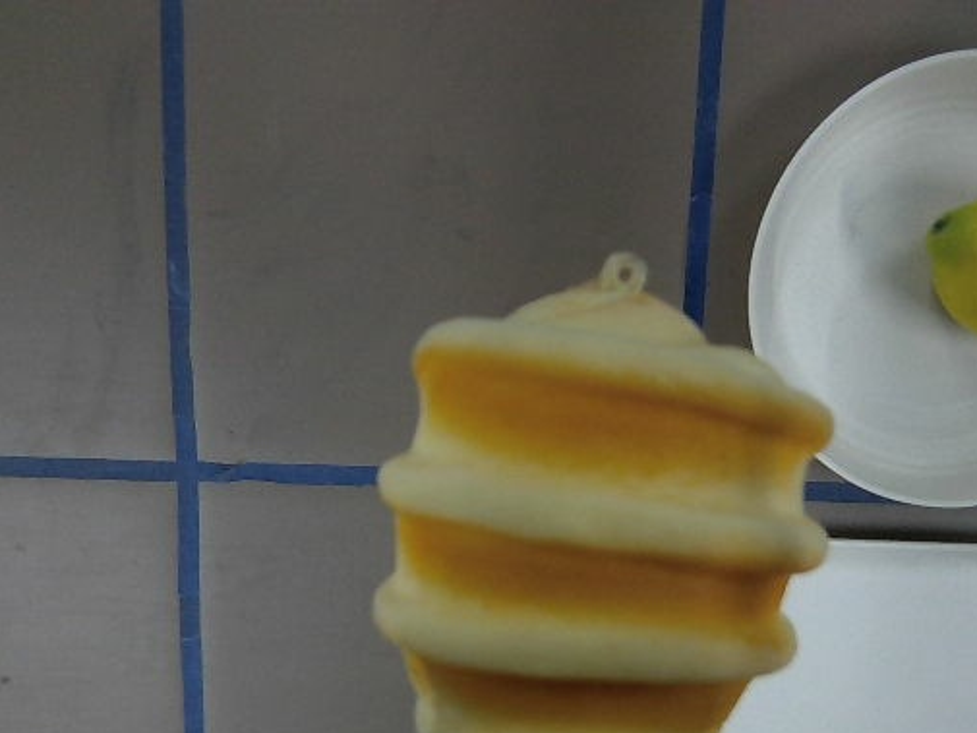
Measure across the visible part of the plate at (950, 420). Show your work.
Physical span ≈ 19.8 cm
Edge pixels: (930, 57), (930, 505)
Span in the image = 505 − 57 = 448 px
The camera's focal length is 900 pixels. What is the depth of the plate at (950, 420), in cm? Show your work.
Depth = focal length × physical span ÷ span in the image = 900 × 19.8 ÷ 448 = 39.8 cm
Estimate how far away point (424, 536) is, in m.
0.129
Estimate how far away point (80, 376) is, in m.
0.422
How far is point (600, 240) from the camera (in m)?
0.416
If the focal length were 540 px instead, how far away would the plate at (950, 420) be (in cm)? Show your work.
Depth = focal length × physical span ÷ span in the image = 540 × 19.8 ÷ 448 = 23.9 cm
